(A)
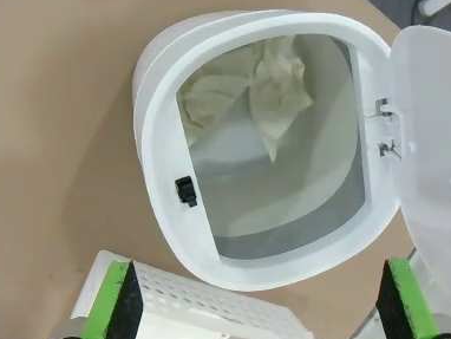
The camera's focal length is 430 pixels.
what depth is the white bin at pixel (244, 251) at Approx. 23.7 centimetres
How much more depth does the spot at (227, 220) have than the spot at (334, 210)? Approx. 10.4 centimetres
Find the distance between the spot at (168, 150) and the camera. Approx. 18.1 centimetres
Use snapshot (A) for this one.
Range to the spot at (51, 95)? Approx. 28.4 centimetres
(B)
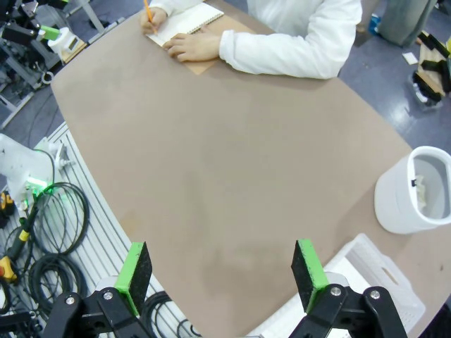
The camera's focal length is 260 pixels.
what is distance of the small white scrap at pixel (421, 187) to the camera Approx. 41.5 centimetres
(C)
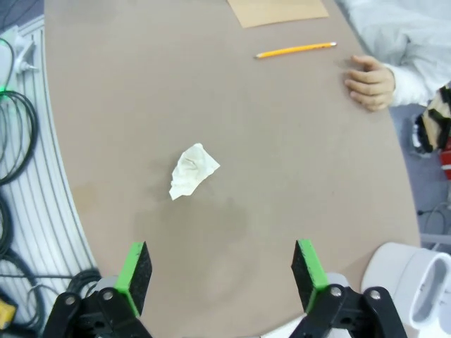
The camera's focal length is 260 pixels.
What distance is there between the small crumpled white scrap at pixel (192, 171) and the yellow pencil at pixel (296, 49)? Approx. 28.1 centimetres
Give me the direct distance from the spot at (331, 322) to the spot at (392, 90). Approx. 47.6 centimetres
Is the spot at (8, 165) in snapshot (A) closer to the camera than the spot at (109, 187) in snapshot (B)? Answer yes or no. Yes
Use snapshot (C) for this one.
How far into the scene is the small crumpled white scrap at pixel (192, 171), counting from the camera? Approx. 35.1 centimetres
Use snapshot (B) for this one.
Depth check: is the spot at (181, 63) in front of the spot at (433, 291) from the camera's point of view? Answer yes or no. No
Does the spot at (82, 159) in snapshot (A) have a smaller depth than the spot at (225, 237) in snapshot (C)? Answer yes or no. Yes
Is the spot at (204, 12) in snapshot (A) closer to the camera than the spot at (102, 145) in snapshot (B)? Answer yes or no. Yes
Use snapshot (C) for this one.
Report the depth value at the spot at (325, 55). Approx. 42.1 centimetres
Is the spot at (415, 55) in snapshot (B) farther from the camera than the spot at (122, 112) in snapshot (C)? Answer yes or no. Yes
